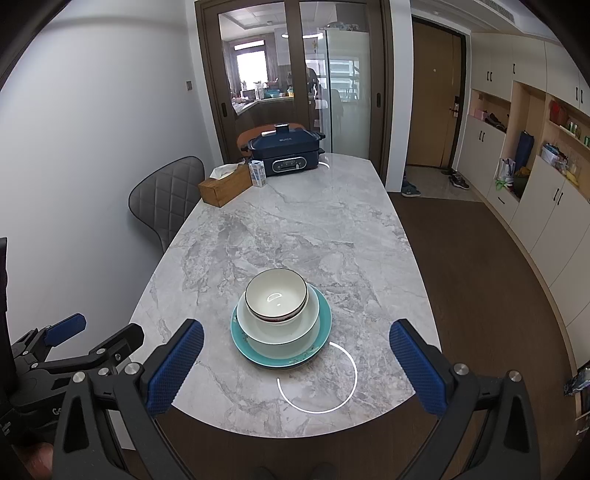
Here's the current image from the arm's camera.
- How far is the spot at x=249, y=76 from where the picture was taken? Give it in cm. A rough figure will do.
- ~156 cm.
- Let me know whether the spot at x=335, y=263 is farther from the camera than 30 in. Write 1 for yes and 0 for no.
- 0
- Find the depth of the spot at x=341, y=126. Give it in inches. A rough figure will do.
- ~78 in.
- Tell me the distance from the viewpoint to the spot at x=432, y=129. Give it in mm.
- ~2509 mm.
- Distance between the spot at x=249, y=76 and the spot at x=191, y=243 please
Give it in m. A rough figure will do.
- ~1.79 m.
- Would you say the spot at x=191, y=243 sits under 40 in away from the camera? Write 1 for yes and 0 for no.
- 1
